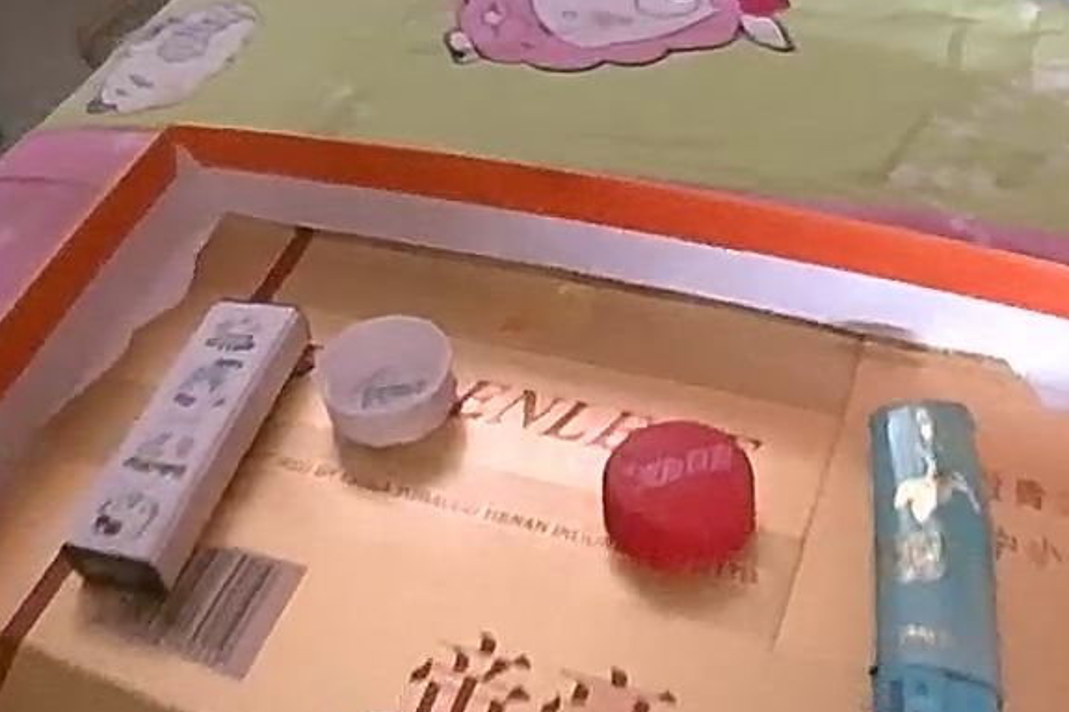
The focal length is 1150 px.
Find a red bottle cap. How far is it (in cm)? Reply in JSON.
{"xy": [673, 491], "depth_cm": 21.9}
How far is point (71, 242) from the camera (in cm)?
25.4
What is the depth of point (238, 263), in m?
0.290
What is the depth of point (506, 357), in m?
0.262
